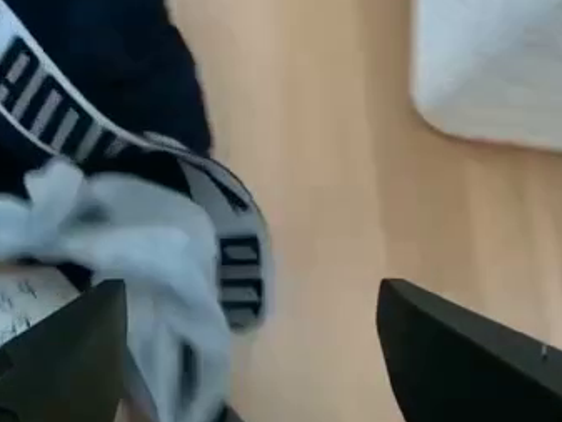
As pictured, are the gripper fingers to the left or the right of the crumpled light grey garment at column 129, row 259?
right
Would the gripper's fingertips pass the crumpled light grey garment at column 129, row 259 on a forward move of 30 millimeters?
no
